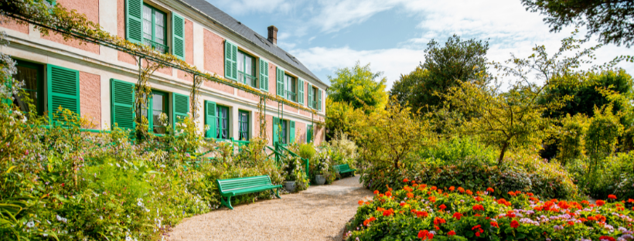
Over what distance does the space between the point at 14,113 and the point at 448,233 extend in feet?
14.0

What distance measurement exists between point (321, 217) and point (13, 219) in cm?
375

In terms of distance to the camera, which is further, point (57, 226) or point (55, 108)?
point (55, 108)

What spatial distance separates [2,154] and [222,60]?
296 inches

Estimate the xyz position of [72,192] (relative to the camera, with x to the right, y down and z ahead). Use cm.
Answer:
(-257, 76, 309)

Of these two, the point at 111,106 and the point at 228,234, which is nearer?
the point at 228,234

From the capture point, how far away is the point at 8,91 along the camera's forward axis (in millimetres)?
3070

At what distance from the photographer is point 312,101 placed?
17.2 metres

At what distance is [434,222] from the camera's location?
99.5 inches

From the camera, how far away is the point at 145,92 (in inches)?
249

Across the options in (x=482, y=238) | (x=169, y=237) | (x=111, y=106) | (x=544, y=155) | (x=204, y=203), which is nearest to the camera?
(x=482, y=238)

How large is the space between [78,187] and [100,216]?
1.85 feet

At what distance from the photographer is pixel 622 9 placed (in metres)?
2.53

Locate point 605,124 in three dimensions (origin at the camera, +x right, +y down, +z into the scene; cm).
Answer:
(853, 13, 873)

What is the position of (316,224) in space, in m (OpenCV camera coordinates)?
(-0.01, 1.62, 4.60)

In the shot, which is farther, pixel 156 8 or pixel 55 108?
pixel 156 8

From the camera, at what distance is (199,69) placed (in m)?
8.96

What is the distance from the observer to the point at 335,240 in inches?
151

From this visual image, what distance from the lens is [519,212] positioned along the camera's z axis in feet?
9.91

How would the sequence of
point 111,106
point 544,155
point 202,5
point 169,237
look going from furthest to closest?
point 544,155
point 202,5
point 111,106
point 169,237

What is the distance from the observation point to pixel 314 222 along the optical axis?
473 centimetres

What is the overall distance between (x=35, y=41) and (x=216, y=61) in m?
4.61

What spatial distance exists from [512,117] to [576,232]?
15.3 ft
